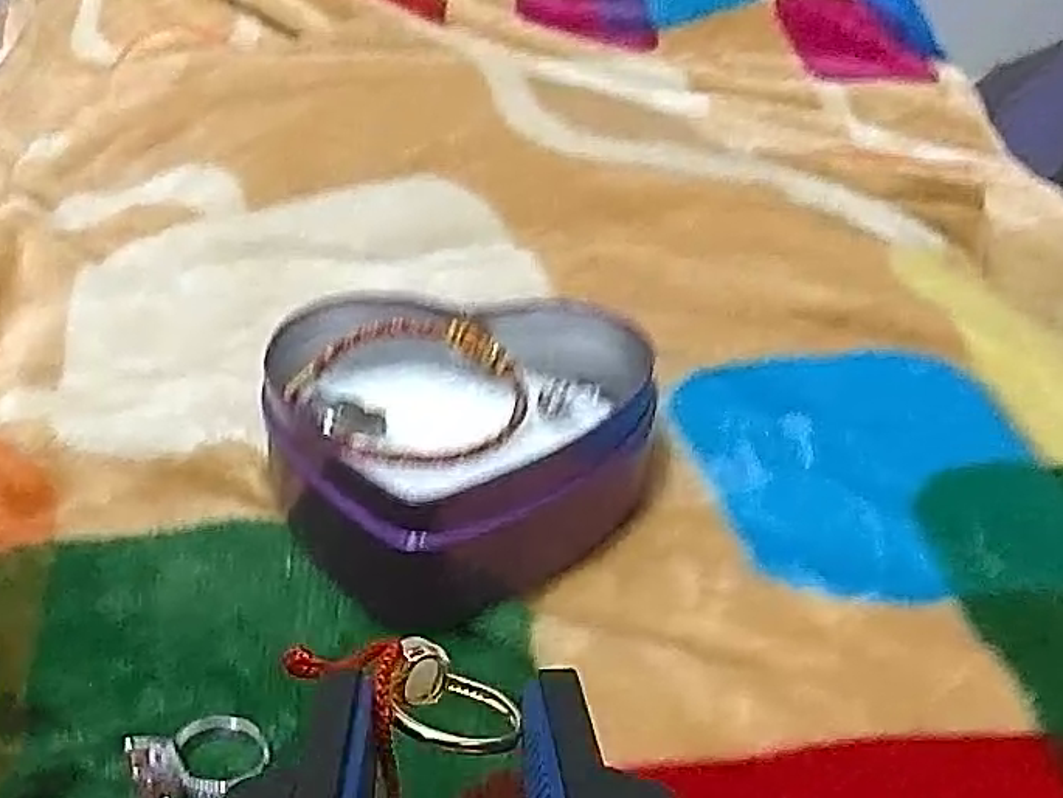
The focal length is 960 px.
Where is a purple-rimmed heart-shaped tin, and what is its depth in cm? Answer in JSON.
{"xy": [425, 562], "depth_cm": 19.6}
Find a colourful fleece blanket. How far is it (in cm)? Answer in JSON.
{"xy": [933, 654], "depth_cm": 18.6}
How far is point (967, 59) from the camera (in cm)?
126.7
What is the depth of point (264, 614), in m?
0.218
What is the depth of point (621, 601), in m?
0.209
